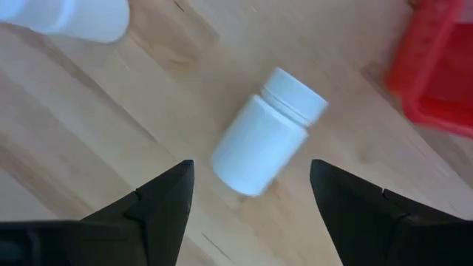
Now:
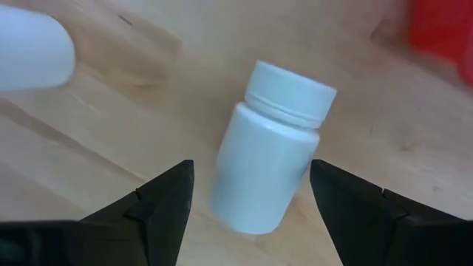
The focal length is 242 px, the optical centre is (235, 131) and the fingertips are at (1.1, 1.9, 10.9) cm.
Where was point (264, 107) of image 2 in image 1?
[276, 102]
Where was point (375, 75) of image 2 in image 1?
[357, 100]
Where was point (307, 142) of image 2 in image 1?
[299, 135]
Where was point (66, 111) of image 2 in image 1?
[107, 67]
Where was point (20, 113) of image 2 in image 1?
[63, 57]
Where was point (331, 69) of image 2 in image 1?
[327, 87]
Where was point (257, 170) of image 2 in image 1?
[259, 147]
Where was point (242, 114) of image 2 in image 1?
[258, 104]
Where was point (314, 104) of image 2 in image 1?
[310, 109]
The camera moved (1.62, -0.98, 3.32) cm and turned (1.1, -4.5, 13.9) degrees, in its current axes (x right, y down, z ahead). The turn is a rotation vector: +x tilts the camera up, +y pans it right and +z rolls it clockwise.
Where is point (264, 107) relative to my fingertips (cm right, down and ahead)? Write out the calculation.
Match in image 1: (276, 102)
Lens distortion: small
Corrected for the turn = (276, 102) rotated by (-1.1, 4.5, -13.9) degrees = (288, 95)
Shift in x = 288 − 264 = 24 px
Pixels from centre = 288 − 235 = 53 px
Depth = (focal length × move right − pixels from centre × move ahead) ÷ shift = (242 × 1.62 − 53 × 3.32) ÷ 24 = (392.04 − 175.96) ÷ 24 = 216.08 ÷ 24 = 9.0 cm
Right of the camera = (x − centre x) × depth ÷ focal length = (264 − 235) × 9.0 ÷ 242 = 1.1 cm
Down from the camera = (y − centre y) × depth ÷ focal length = (107 − 131) × 9.0 ÷ 242 = -0.9 cm
Offset = (right, down, depth) − fingertips = (1.1, -0.9, 9.0) − (1.1, 1.9, 10.9) = (0.0, -2.8, -1.9) cm
Is that point where the fingertips would close? no
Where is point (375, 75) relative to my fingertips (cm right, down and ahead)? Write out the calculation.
Match in image 1: (357, 100)
Lens distortion: small
Corrected for the turn = (357, 100) rotated by (-1.1, 4.5, -13.9) degrees = (370, 72)
Shift in x = 370 − 375 = -5 px, too small to triangulate
Estimated depth ≈ 11.5 cm
Right of the camera ≈ 6.8 cm
Down from the camera ≈ -2.7 cm
Offset = (right, down, depth) − fingertips = (6.8, -2.7, 11.5) − (1.1, 1.9, 10.9) = (5.7, -4.6, 0.6) cm
Is that point where the fingertips would close? no
